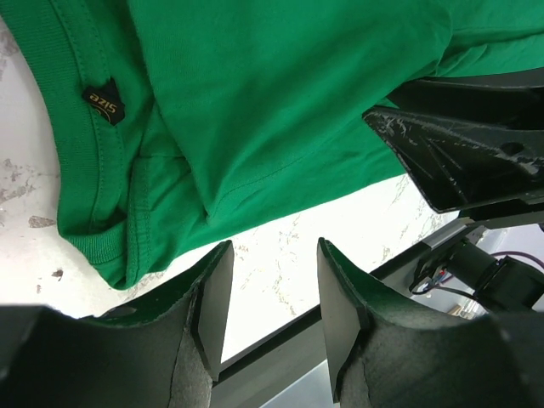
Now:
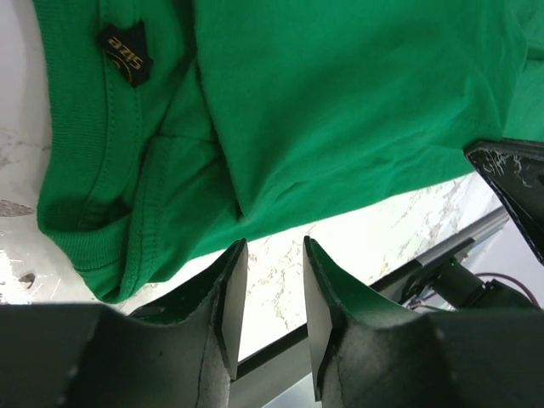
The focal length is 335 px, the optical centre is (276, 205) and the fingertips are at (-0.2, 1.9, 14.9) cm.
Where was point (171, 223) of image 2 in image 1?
[159, 223]
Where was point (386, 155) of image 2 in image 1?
[354, 148]
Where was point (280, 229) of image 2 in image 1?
[261, 221]
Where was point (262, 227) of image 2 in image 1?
[245, 221]
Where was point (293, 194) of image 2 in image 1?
[268, 190]
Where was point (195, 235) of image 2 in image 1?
[181, 232]
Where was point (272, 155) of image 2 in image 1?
[224, 162]
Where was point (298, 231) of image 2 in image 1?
[283, 223]
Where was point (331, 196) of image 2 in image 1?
[307, 189]
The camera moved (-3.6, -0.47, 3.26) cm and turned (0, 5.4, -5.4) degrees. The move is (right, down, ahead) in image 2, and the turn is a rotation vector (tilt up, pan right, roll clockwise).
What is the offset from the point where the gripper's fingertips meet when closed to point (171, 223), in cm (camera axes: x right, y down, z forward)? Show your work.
In image 1: (159, 223)
Lens distortion: small
Without the rotation = (159, 223) rotated by (0, -5.4, 5.4) degrees = (121, 211)
Disparity in x = 121 - 171 = -50 px
Pixels from centre = 121 - 276 = -155 px
Depth = (focal length * move right - pixels from centre * move ahead) / disparity = (335 * (-3.6) - (-155) * 3.26) / (-50) = (-1206 - (-505.3)) / (-50) = -700.7 / (-50) = 14.0 cm
Right of the camera = (x - centre x) * depth / focal length = (171 - 276) * 14.0 / 335 = -4.4 cm
Down from the camera = (y - centre y) * depth / focal length = (223 - 205) * 14.0 / 335 = 0.8 cm
From the fingertips = (right, down, depth) - fingertips = (-4.4, 0.8, 14.0) - (-0.2, 1.9, 14.9) = (-4.2, -1.1, -0.9) cm
If I closed now, would that point be between the fingertips? maybe
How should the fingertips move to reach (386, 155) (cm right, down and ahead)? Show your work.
In image 1: (354, 148)
Lens distortion: small
Without the rotation = (354, 148) rotated by (0, -5.4, 5.4) degrees = (326, 155)
Disparity in x = 326 - 386 = -60 px
Pixels from centre = 326 - 276 = 50 px
Depth = (focal length * move right - pixels from centre * move ahead) / disparity = (335 * (-3.6) - 50 * 3.26) / (-60) = (-1206 - 163) / (-60) = -1369 / (-60) = 22.8 cm
Right of the camera = (x - centre x) * depth / focal length = (386 - 276) * 22.8 / 335 = 7.5 cm
Down from the camera = (y - centre y) * depth / focal length = (155 - 205) * 22.8 / 335 = -3.4 cm
From the fingertips = (right, down, depth) - fingertips = (7.5, -3.4, 22.8) - (-0.2, 1.9, 14.9) = (7.7, -5.3, 7.9) cm
If I closed now, would that point be between the fingertips? no
